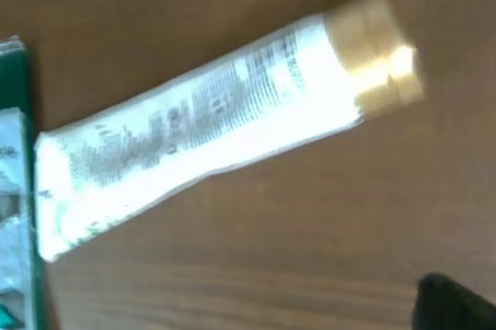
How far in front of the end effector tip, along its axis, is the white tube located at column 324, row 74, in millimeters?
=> 127 mm
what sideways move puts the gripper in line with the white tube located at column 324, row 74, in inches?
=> 2.3 in to the right
